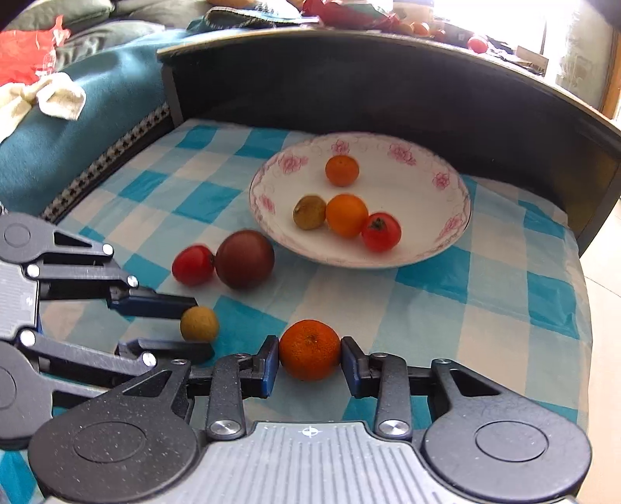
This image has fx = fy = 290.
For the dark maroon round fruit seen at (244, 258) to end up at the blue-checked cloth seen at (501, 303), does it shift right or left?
right

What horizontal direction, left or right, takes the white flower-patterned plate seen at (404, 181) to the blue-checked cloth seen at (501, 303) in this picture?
right

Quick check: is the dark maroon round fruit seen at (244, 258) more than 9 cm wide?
nope

